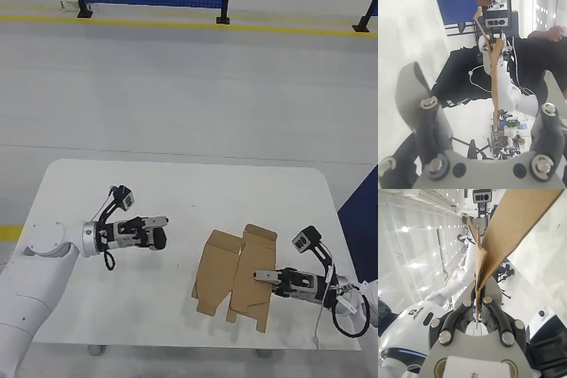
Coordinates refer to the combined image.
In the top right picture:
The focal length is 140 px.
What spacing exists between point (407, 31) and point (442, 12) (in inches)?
14.19

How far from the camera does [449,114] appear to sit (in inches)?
97.75

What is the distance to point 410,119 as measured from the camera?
0.084 m

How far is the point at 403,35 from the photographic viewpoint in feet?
1.169

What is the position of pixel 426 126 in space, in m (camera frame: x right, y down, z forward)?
(-0.023, 0.016, 0.079)

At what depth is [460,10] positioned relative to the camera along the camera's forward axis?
0.645 m

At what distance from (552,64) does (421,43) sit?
671 mm

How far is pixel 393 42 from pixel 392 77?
82 mm

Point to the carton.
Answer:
(495, 69)

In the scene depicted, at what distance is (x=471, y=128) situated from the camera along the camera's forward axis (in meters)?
3.685

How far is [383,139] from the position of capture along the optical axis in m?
0.296

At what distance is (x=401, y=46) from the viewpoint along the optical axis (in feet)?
1.148

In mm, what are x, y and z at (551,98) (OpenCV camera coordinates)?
(57, 3, 99)

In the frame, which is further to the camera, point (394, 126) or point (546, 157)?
point (394, 126)

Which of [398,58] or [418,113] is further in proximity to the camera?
[398,58]

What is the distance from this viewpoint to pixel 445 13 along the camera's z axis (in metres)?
0.654

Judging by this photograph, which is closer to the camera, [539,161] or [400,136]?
[539,161]

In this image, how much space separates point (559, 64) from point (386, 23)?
78.7 cm
